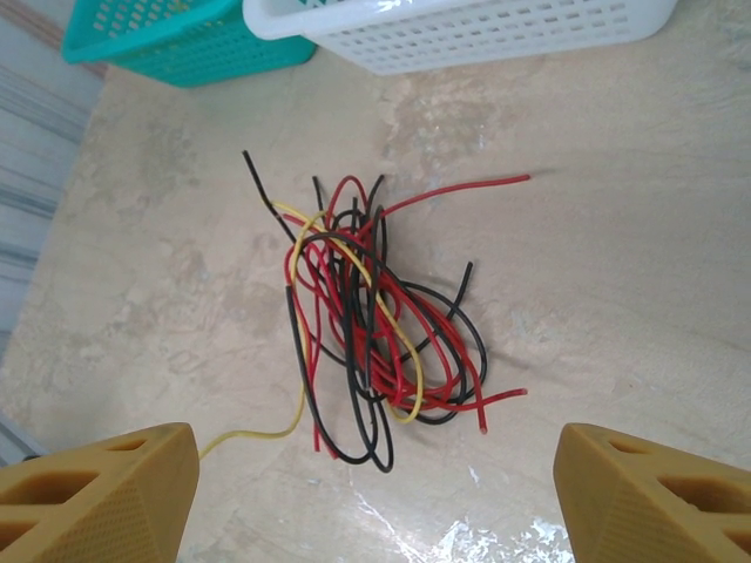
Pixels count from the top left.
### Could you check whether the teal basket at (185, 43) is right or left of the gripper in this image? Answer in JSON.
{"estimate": "left"}

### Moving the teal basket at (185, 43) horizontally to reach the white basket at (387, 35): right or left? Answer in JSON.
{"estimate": "right"}

